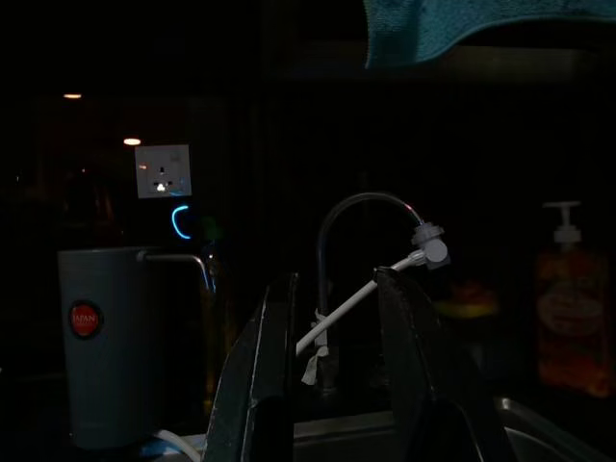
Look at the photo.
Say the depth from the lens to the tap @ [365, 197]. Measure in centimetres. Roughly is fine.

55 cm

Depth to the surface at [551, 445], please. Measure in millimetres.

505 mm

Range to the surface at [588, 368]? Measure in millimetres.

559 mm

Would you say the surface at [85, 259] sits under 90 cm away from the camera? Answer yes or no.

Yes

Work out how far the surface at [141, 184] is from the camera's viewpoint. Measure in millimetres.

589 mm

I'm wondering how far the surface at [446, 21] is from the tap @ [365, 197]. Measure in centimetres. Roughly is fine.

26 cm

